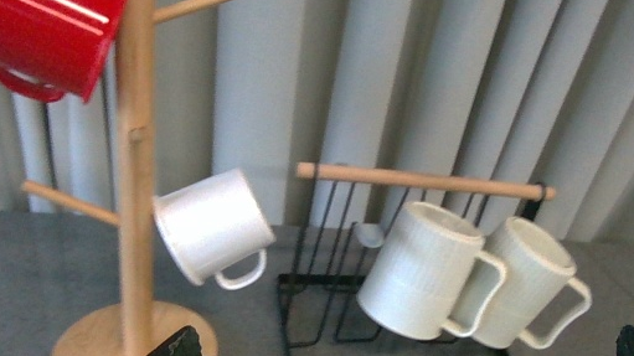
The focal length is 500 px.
**Question:** Which way should the wooden stand @ column 114, row 336 slide to get farther from the centre of the photo, left or right?
**Answer:** Left

**Question:** Would pulling the wooden stand @ column 114, row 336 to the right bring it closer to the centre of the photo?
**Answer:** Yes

